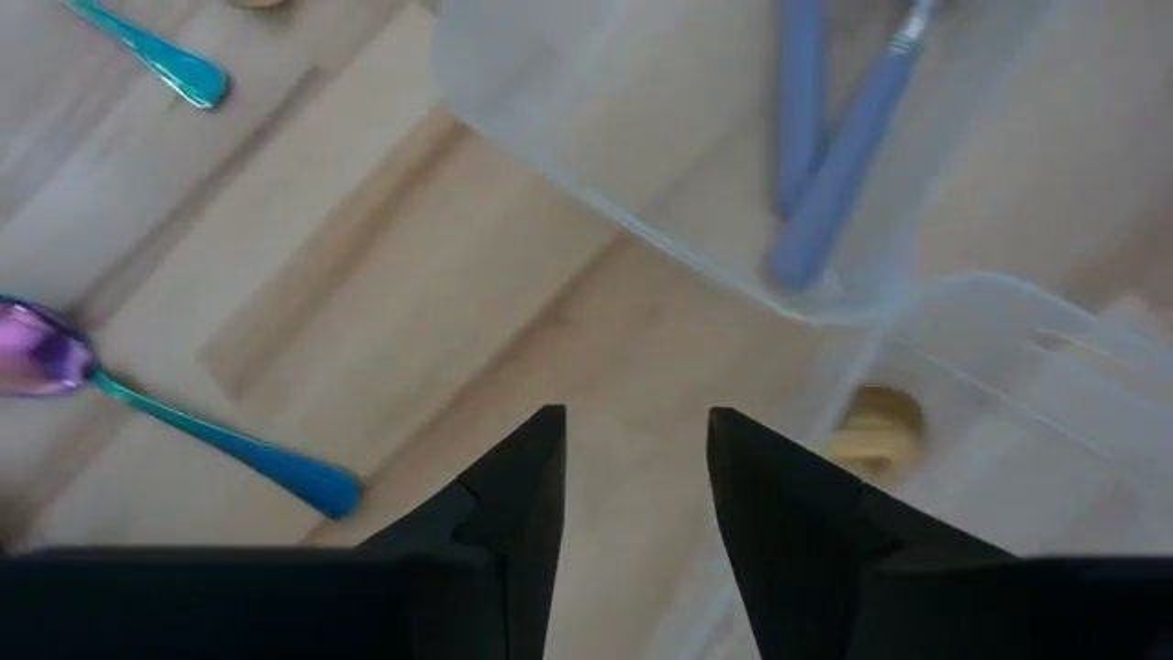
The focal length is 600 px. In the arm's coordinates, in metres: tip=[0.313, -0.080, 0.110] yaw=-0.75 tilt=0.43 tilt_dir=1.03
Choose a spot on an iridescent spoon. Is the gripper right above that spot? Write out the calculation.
Iridescent spoon: at (50, 365)
Going straight down, the gripper lands at: (648, 407)
Gap right in the image: about -0.261 m
Gap up in the image: about 0.018 m
Image right, in the arm's axes = (cos(yaw), sin(yaw)) = (cos(-0.75), sin(-0.75)) = (0.732, -0.682)
Image up, in the arm's axes = (-sin(yaw), cos(yaw)) = (0.682, 0.732)
Move = gap right * image right + gap up * image up = -0.261 * (0.732, -0.682) + 0.018 * (0.682, 0.732) = (-0.179, 0.191) m
New position = tip + move = (0.313, -0.080) + (-0.179, 0.191) = (0.134, 0.111) m
Distance to move = sqrt((-0.179)^2 + 0.191^2) = 0.262 m
Lined up (within 0.02 m)? 0.262 >= 0.02, so no
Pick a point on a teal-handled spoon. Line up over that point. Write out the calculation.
Teal-handled spoon: at (197, 79)
Going straight down, the gripper lands at: (648, 407)
Gap right in the image: about -0.192 m
Gap up in the image: about 0.140 m
Image right, in the arm's axes = (cos(yaw), sin(yaw)) = (cos(-0.75), sin(-0.75)) = (0.732, -0.682)
Image up, in the arm's axes = (-sin(yaw), cos(yaw)) = (0.682, 0.732)
Move = gap right * image right + gap up * image up = -0.192 * (0.732, -0.682) + 0.140 * (0.682, 0.732) = (-0.045, 0.233) m
New position = tip + move = (0.313, -0.080) + (-0.045, 0.233) = (0.268, 0.153) m
Distance to move = sqrt((-0.045)^2 + 0.233^2) = 0.237 m
Lined up before moving (within 0.02 m)? 0.237 >= 0.02, so no
